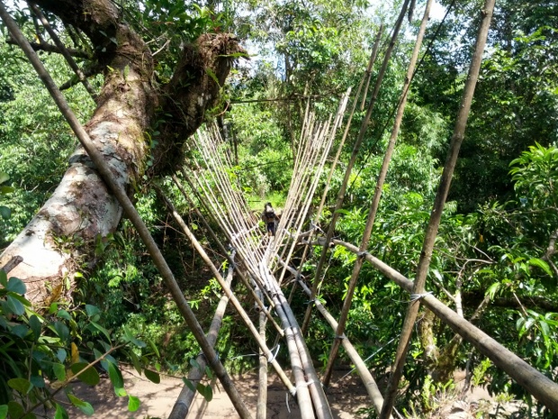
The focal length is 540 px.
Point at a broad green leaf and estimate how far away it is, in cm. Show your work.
Location: (116, 378)
Edges: (109, 361), (122, 396)
Size in pixels = √((122 - 109)² + (396 - 361)²) = 37 px
Actual size ≈ 10.8 cm
Distance from the camera = focal length · actual size / size in pixels = 540 · 10.8 / 37 = 157.6 cm
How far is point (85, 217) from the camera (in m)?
2.110
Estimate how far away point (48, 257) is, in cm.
194.0
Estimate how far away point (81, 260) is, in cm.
204.2
